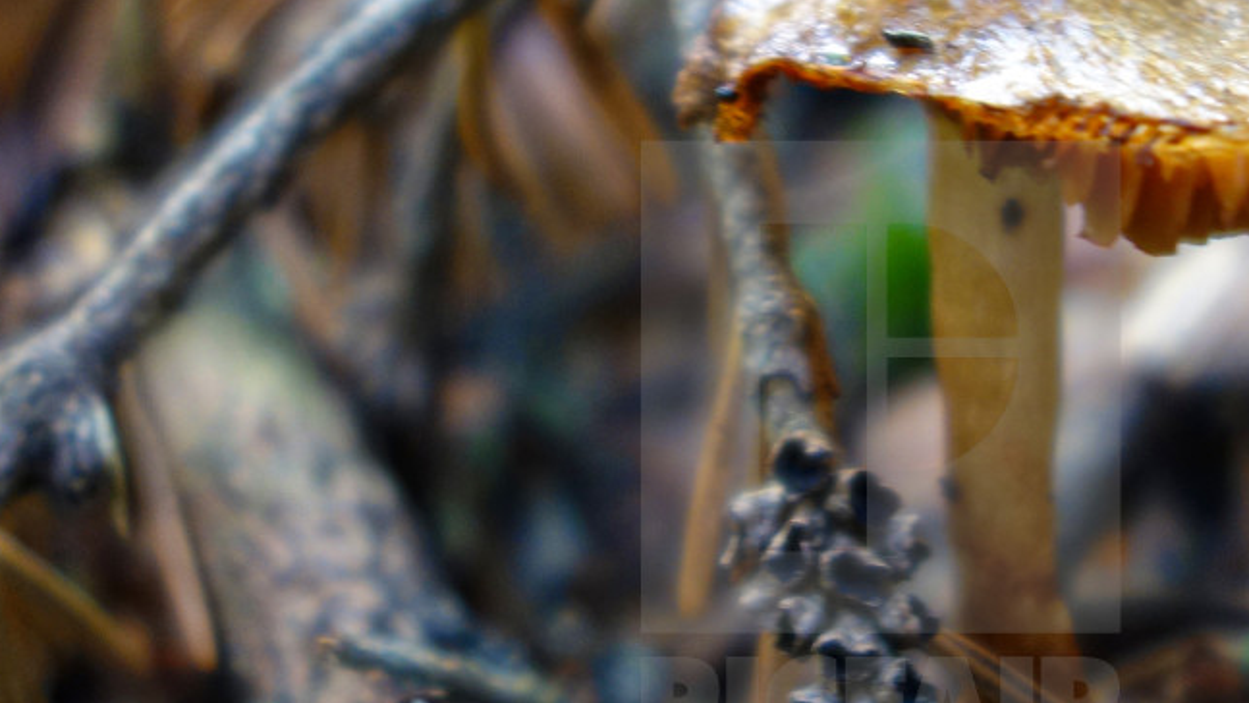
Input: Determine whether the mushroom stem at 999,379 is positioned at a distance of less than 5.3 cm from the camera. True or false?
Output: False
